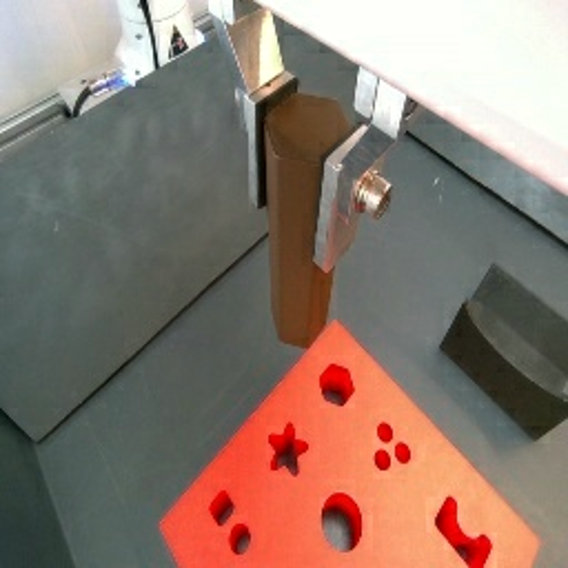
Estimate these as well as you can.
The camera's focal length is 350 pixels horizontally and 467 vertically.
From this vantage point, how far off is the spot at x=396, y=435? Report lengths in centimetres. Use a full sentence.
Measured from the camera, the spot at x=396, y=435 is 32.7 cm away.

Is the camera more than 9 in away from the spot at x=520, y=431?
yes

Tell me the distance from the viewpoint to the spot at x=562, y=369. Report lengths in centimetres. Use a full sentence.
Seen from the camera, the spot at x=562, y=369 lies at a depth of 39.6 cm.

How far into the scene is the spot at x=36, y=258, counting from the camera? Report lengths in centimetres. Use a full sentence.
From the lens, the spot at x=36, y=258 is about 35.7 cm away.

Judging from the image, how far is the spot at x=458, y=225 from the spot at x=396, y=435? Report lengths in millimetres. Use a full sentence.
The estimated distance from the spot at x=396, y=435 to the spot at x=458, y=225 is 298 mm.

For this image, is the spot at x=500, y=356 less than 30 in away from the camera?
yes

